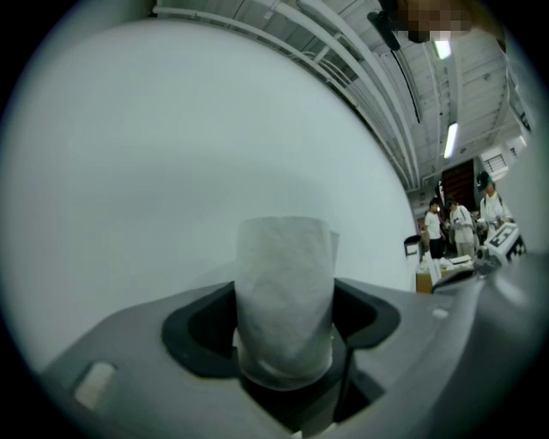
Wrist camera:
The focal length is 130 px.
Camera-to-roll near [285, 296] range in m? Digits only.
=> 0.076
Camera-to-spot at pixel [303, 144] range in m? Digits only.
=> 0.291
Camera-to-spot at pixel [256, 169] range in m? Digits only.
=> 0.194
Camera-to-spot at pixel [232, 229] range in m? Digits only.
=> 0.152
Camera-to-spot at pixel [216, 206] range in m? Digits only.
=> 0.147
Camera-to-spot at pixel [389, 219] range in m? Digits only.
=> 0.618
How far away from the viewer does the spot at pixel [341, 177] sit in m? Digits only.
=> 0.364
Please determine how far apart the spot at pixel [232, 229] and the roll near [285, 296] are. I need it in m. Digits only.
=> 0.103
